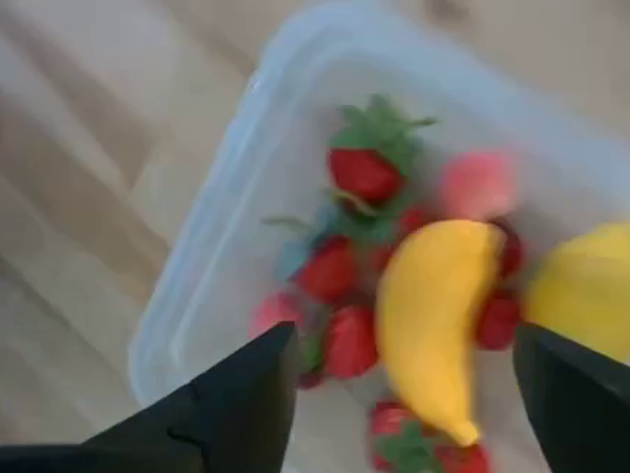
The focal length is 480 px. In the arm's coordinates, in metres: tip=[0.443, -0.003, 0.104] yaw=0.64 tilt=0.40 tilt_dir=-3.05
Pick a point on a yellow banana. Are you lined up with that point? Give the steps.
Yellow banana: at (430, 321)
Where the gripper would land: (470, 284)
Gap right in the image ≈ -0.013 m
Gap up in the image ≈ -0.014 m
Image right, in the arm's axes = (cos(yaw), sin(yaw)) = (cos(0.64), sin(0.64)) = (0.802, 0.597)
Image up, in the arm's axes = (-sin(yaw), cos(yaw)) = (-0.597, 0.802)
Move = gap right · image right + gap up · image up = -0.013 · (0.802, 0.597) + (-0.014) · (-0.597, 0.802) = (-0.002, -0.019) m
Target = tip + move = (0.443, -0.003) + (-0.002, -0.019) = (0.441, -0.022) m
Length of the move = √((-0.002)² + (-0.019)²) = 0.019 m
Lined up (within 0.02 m)? 0.019 < 0.02, so yes
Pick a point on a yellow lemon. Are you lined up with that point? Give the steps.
Yellow lemon: at (595, 292)
Where the gripper would land: (470, 284)
Gap right in the image ≈ 0.044 m
Gap up in the image ≈ -0.001 m
Image right, in the arm's axes = (cos(yaw), sin(yaw)) = (cos(0.64), sin(0.64)) = (0.802, 0.597)
Image up, in the arm's axes = (-sin(yaw), cos(yaw)) = (-0.597, 0.802)
Move = gap right · image right + gap up · image up = 0.044 · (0.802, 0.597) + (-0.001) · (-0.597, 0.802) = (0.036, 0.025) m
Target = tip + move = (0.443, -0.003) + (0.036, 0.025) = (0.479, 0.022) m
Length of the move = √(0.036² + 0.025²) = 0.044 m
Lined up (within 0.02 m)? 0.044 ≥ 0.02, so no
